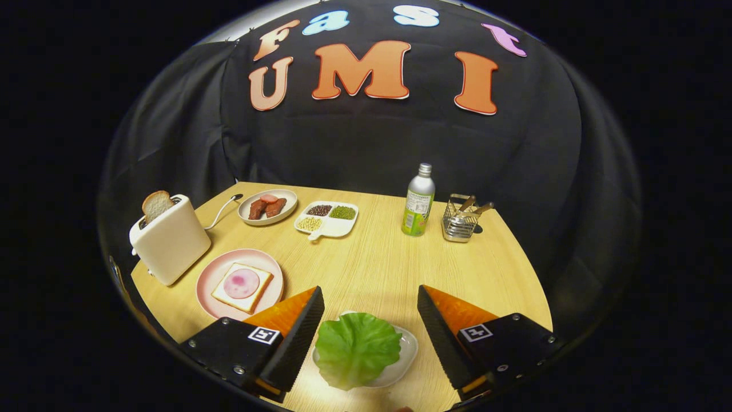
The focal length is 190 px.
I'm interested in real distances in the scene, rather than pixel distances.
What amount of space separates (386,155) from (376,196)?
0.182 meters

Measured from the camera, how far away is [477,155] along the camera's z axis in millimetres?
554

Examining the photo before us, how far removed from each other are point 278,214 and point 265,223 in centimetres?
5.1

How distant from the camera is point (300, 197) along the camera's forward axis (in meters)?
0.631

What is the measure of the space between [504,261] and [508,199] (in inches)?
15.06

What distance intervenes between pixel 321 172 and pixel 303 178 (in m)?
0.125

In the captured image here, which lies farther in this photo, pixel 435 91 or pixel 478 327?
pixel 435 91

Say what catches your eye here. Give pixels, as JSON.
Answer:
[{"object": "lettuce", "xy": [358, 349]}]

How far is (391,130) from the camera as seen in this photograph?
23.44 inches

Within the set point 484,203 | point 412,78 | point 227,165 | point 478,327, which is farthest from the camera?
point 227,165

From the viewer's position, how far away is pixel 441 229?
1.561ft

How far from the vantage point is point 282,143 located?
2.559 feet

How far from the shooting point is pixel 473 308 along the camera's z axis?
0.302 ft

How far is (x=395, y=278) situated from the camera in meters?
0.339

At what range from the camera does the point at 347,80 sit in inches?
20.15

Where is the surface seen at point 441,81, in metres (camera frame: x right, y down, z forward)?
(0.230, -0.498, 0.435)

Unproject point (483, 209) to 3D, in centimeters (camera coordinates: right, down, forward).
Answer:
(23.6, -1.1, 34.9)
